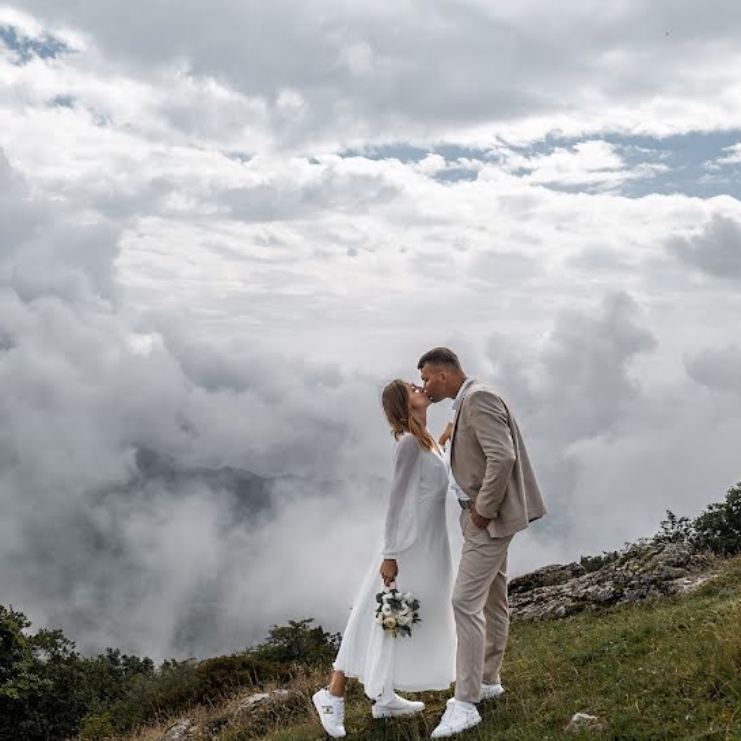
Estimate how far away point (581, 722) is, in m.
6.113
